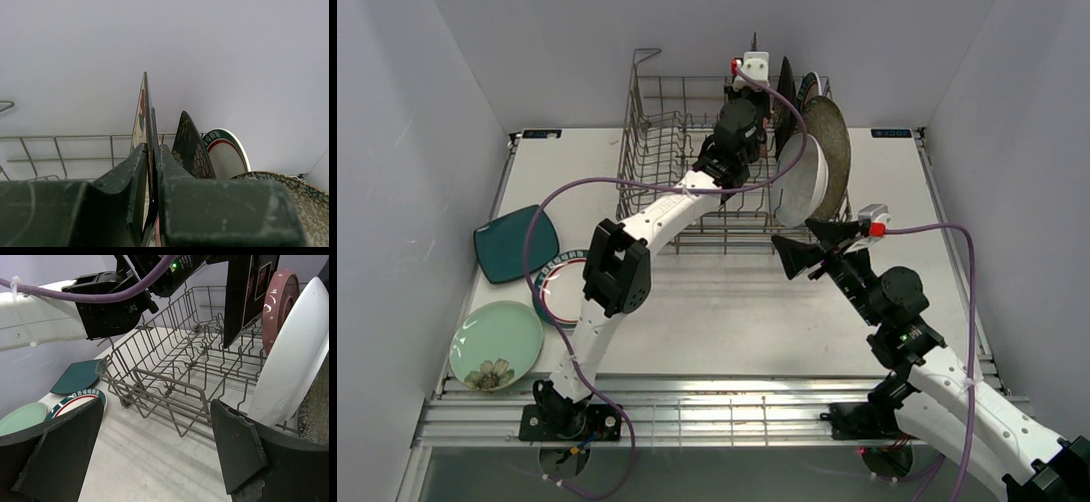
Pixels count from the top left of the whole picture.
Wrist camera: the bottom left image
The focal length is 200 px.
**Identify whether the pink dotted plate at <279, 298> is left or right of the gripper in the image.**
right

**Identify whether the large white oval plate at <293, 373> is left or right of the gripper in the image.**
right

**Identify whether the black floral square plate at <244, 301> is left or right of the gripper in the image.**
right

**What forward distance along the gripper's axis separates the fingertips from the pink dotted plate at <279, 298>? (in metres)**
0.284 metres from the fingertips.

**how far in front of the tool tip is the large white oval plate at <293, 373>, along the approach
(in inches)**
Approx. 1.3 inches.

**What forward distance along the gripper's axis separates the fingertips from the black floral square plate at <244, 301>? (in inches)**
Something like 9.9 inches.

